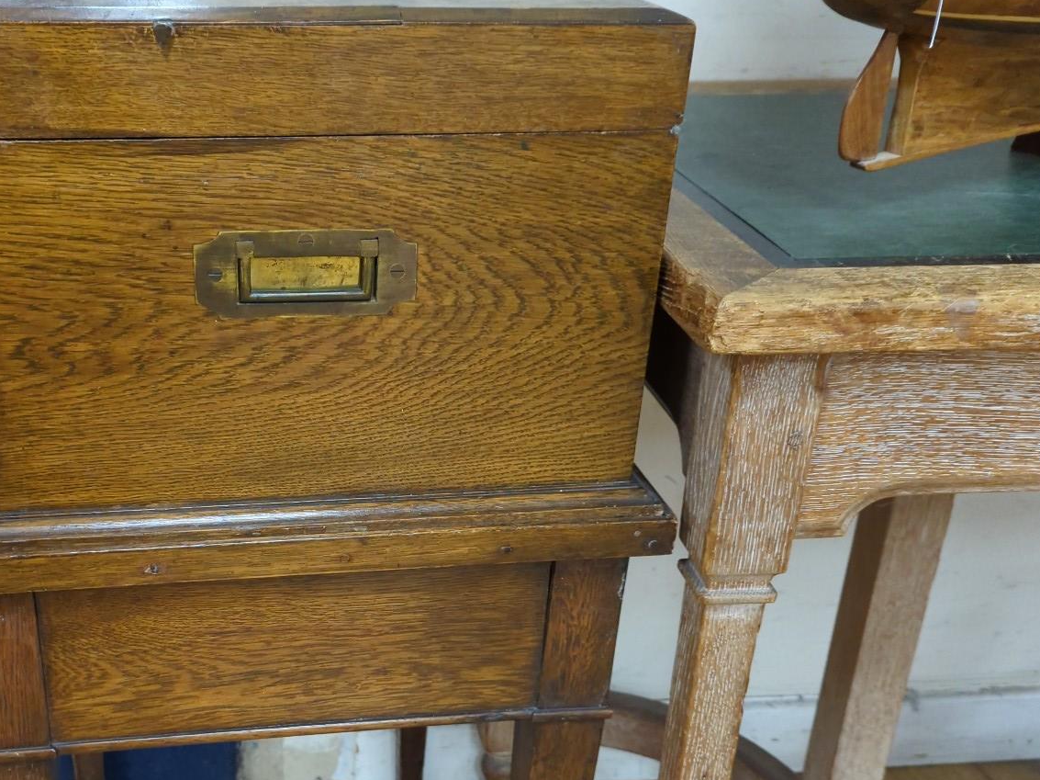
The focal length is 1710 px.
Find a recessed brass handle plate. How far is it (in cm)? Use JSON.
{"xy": [303, 271], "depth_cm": 88.5}
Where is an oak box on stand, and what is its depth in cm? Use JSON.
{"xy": [285, 388], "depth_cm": 91.7}
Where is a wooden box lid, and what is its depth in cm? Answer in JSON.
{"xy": [278, 39], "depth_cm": 83.0}
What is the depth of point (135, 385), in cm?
90.2
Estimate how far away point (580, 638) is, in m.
1.028
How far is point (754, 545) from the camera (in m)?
0.995
